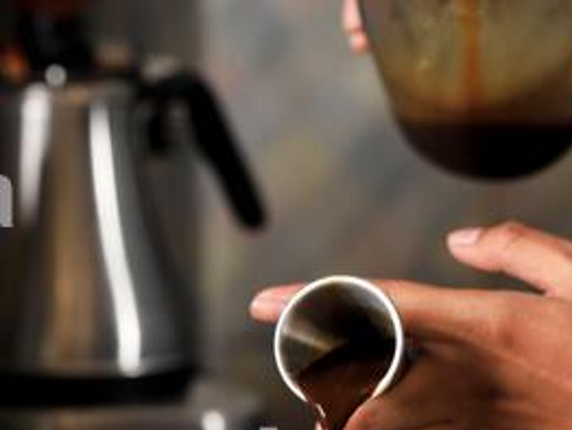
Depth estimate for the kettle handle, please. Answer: 1.91 meters
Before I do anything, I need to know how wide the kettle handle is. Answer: 0.02 meters
